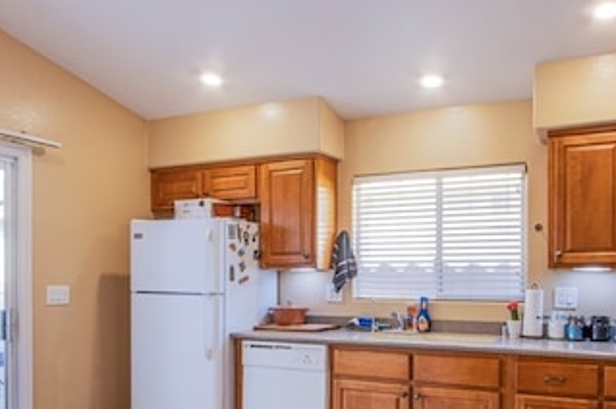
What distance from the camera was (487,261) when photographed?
3745 millimetres

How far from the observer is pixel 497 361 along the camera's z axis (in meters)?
2.99

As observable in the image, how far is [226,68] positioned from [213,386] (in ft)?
6.74

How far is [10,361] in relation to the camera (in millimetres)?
3590

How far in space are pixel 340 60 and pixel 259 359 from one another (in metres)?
1.95

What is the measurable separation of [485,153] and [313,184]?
1.17 m

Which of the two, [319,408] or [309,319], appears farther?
[309,319]

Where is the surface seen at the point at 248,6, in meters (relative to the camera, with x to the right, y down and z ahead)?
(-0.31, -1.03, 3.25)

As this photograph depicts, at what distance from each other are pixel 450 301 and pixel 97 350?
2.54 m

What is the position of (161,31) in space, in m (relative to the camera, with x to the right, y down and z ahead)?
(-0.84, -0.98, 3.56)

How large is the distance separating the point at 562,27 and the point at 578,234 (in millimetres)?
1096

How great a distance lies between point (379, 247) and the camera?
4.14 m

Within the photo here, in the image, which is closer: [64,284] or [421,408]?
[421,408]

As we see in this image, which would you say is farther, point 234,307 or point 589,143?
point 234,307

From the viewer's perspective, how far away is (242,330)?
3.89 metres

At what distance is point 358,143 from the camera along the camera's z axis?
14.0 ft

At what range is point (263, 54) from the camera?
365 cm

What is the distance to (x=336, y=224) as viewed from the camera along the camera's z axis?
4.26 metres

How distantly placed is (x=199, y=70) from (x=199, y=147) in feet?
2.32

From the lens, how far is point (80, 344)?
401 centimetres

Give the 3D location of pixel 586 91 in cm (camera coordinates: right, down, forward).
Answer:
(154, -61, 319)
